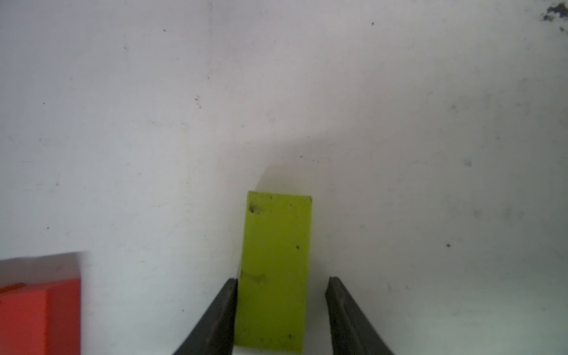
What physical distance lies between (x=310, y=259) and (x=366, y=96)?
8.7cm

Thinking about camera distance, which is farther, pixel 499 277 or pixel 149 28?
pixel 149 28

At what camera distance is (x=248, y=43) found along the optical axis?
117 millimetres

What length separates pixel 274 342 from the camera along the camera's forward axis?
8.1 centimetres

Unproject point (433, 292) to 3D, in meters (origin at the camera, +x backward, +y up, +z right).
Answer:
(-0.098, -0.054, 0.074)

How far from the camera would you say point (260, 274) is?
8.5 cm

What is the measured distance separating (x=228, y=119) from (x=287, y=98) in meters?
0.034

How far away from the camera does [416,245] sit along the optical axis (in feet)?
0.329

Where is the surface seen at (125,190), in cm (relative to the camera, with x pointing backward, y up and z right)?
(-10.7, -0.8, -8.5)

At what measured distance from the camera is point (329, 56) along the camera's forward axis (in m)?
0.114

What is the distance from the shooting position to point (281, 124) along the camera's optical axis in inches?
4.33

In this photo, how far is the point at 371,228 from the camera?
4.03 inches

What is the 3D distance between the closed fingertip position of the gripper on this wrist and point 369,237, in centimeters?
4.9

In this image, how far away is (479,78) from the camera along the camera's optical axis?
0.109 m

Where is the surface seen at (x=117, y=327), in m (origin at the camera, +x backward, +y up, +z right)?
(-0.100, -0.071, -0.083)

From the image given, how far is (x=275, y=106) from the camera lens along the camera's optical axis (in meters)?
0.111

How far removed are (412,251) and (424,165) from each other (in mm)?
42

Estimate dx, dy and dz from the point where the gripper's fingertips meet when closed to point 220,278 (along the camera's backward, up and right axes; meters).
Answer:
(-0.007, 0.002, -0.032)

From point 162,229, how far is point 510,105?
195mm

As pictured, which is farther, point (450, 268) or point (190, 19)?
point (190, 19)

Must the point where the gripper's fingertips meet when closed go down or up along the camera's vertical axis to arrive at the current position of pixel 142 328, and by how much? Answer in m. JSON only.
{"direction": "down", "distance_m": 0.021}

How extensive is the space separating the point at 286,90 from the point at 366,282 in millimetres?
104

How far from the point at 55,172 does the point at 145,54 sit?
8.0cm

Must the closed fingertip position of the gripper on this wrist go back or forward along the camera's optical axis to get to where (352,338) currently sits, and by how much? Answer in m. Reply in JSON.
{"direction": "back", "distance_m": 0.031}
